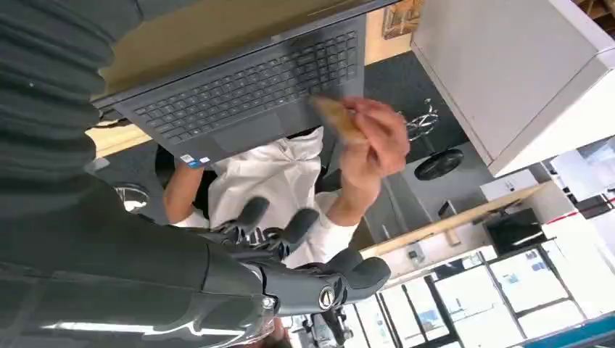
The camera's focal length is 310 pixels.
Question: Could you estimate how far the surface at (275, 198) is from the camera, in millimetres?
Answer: 891

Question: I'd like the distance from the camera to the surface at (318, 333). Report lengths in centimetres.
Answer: 397.6

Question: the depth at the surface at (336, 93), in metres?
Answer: 0.580

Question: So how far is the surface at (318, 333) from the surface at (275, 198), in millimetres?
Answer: 3648

